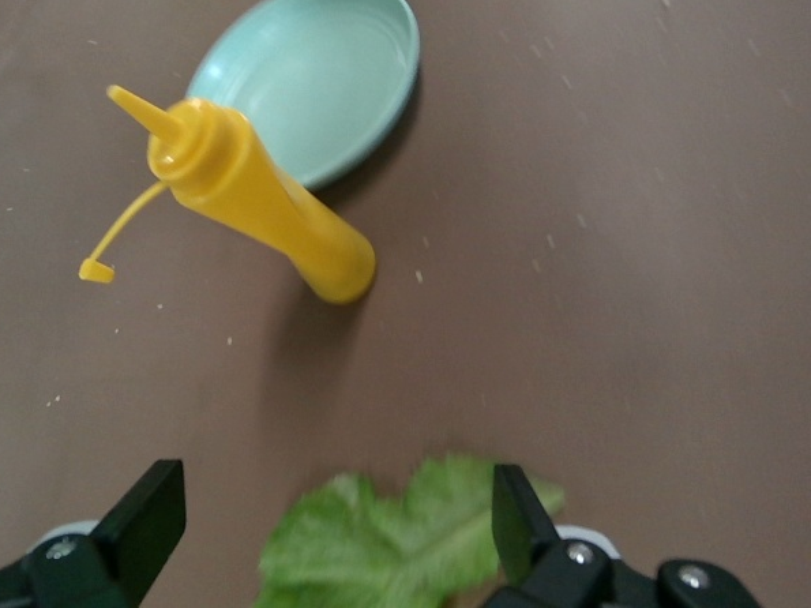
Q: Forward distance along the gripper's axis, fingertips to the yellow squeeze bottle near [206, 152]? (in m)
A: About 0.049 m, forward only.
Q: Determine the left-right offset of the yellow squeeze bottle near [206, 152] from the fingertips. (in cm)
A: It comes to 5.4 cm left.
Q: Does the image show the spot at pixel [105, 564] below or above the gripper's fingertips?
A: The spot at pixel [105, 564] appears below the gripper's fingertips in the image.
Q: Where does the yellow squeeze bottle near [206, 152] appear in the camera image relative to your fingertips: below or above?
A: In the camera image, the yellow squeeze bottle near [206, 152] is above the fingertips.
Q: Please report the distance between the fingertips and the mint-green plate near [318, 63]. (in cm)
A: That's about 33.9 cm.
